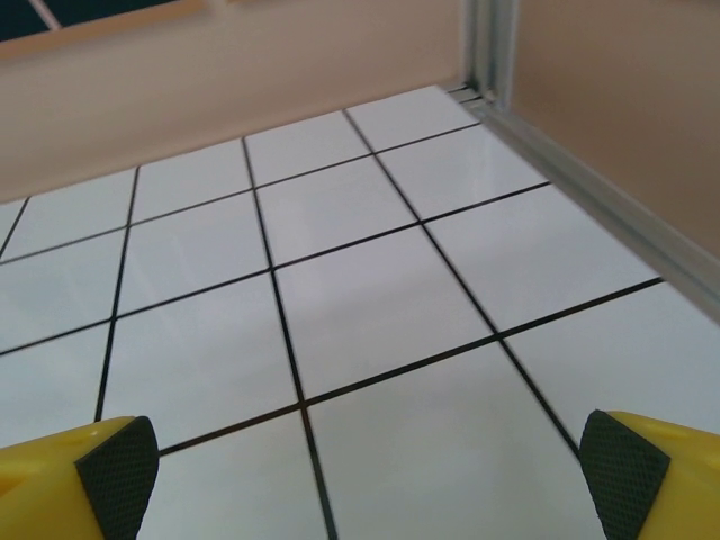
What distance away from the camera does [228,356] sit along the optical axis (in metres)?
0.237

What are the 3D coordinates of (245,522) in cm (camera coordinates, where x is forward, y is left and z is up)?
(17.5, 4.5, -9.8)

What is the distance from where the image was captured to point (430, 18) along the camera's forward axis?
0.432m

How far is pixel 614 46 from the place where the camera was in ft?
0.997

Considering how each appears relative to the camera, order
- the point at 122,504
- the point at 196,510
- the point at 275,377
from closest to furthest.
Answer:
the point at 122,504
the point at 196,510
the point at 275,377

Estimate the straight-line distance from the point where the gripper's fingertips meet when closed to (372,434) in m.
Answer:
0.106

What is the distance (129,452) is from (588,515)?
0.157 meters

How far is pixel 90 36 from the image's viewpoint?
365mm

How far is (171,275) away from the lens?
0.291m

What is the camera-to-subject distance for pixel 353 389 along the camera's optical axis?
0.694 ft

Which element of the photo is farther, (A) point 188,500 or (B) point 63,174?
(B) point 63,174

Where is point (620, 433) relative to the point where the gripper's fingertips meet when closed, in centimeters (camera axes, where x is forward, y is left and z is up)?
(-1.3, -4.6, 0.5)

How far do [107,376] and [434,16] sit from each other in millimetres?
420

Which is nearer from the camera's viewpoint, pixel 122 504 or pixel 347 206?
pixel 122 504

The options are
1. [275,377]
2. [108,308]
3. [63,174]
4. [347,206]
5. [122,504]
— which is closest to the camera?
[122,504]

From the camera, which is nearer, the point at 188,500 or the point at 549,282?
the point at 188,500

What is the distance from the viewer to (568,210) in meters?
0.280

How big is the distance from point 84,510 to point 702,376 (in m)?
0.227

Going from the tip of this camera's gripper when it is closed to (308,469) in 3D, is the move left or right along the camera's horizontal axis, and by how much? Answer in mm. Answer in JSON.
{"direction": "left", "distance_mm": 23}

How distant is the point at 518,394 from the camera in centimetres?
19.7

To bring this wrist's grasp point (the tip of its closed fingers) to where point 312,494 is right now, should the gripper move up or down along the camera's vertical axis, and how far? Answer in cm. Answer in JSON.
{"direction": "down", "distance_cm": 5.4}

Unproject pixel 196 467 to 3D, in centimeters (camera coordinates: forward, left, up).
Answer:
(19.4, 7.2, -8.5)

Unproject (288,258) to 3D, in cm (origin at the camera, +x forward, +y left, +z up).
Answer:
(28.6, 4.6, 1.1)

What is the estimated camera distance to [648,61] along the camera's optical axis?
281 mm

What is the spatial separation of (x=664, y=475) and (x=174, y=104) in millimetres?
453

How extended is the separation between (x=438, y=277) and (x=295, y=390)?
102mm

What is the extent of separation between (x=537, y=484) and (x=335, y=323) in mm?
122
